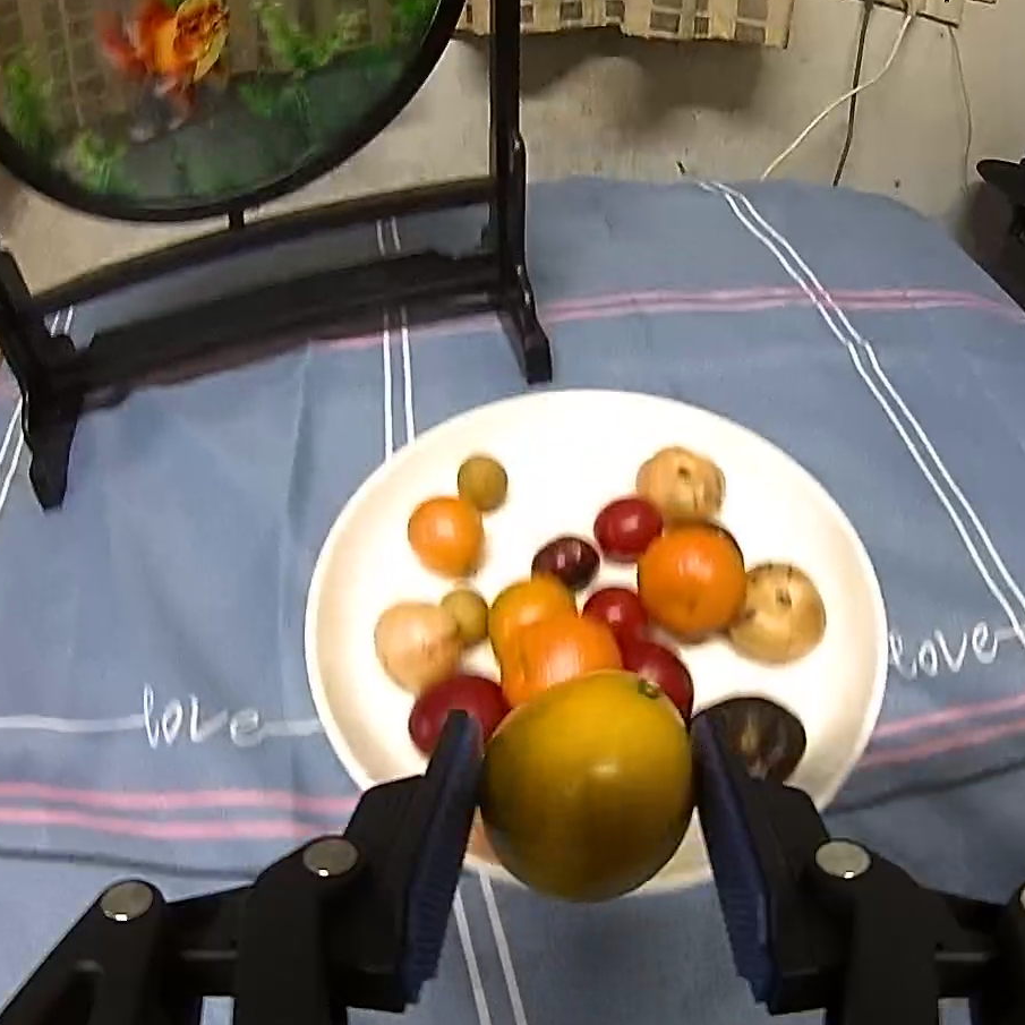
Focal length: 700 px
Quick one: is the goldfish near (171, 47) closer to the lens than the black stand near (184, 308), or farther?
Answer: closer
Is the big orange near (693, 573) slimmer than 9 centimetres?
Answer: yes
which way does the black stand near (184, 308) need to move to get to the big orange near (693, 573)? left or right?
Answer: right
To get to the black stand near (184, 308), does the big orange near (693, 573) need to travel up or down in the frame?
Answer: up
Relative to the goldfish, is the black stand near (184, 308) up or down in the image?
Answer: down
Given the goldfish, is the big orange near (693, 573) left or right of it in the image?
Answer: right
